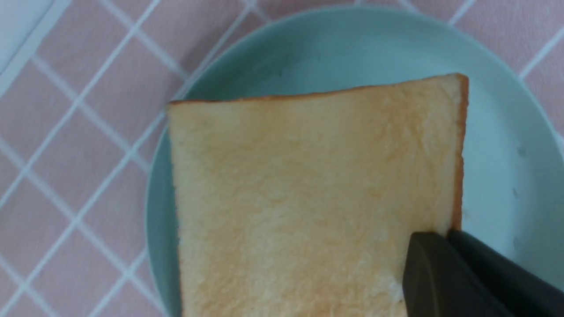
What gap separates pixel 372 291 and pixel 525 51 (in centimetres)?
15.2

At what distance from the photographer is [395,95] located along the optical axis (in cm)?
10.9

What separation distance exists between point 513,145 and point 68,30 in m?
0.244

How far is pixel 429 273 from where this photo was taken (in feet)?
0.309

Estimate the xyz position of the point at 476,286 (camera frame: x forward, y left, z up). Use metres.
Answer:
(0.092, -0.044, -0.028)

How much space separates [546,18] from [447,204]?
0.142 metres

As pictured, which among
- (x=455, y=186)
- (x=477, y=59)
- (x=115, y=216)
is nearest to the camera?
(x=455, y=186)

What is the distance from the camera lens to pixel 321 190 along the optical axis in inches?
4.48

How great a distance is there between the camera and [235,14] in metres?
0.216

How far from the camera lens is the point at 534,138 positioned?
179 mm

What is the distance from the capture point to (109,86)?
0.736 ft

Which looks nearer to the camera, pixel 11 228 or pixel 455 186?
pixel 455 186

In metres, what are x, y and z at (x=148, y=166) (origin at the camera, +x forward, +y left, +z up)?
(0.220, 0.075, -0.002)

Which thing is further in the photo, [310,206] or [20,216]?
[20,216]

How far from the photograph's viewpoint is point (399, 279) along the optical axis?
113 millimetres

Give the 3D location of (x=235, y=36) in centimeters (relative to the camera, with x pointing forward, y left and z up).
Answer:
(21.4, 2.6, 6.8)

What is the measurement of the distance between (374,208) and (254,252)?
37 millimetres

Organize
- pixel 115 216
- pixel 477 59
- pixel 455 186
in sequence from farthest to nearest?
pixel 115 216
pixel 477 59
pixel 455 186

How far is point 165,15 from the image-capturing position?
222mm

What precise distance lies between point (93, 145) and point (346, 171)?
0.168m

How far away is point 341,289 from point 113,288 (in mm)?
156

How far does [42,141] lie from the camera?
0.752 feet

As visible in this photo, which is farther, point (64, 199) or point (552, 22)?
point (64, 199)
